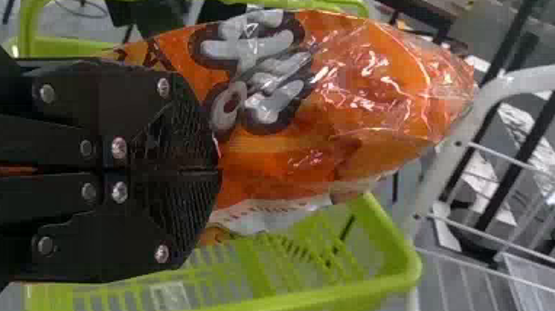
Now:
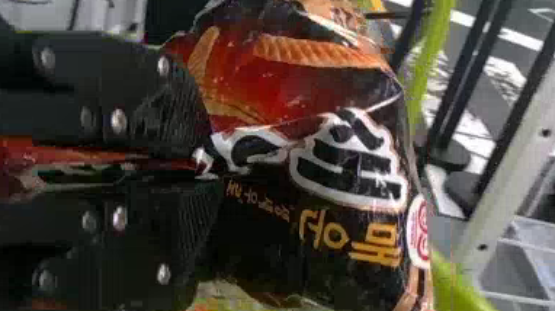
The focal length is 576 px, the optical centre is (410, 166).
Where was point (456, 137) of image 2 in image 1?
[465, 177]
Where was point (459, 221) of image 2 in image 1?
[456, 253]
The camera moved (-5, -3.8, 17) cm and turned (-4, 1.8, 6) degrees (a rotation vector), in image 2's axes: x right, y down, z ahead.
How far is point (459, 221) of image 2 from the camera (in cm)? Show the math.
Same point in image 1: (456, 253)
Lens distortion: small
With the camera's turn undone = (456, 253) rotated by (4, -1.8, -6) degrees = (444, 208)
Parallax in x = 444 - 459 = -15 px
Pixels from centre = 444 - 410 = 34 px
Depth = (focal length * move right - pixels from centre * move ahead) / parallax = (576 * (-5) - 34 * 17) / (-15) = (-2880 - 578) / (-15) = -3458 / (-15) = 230.5 cm
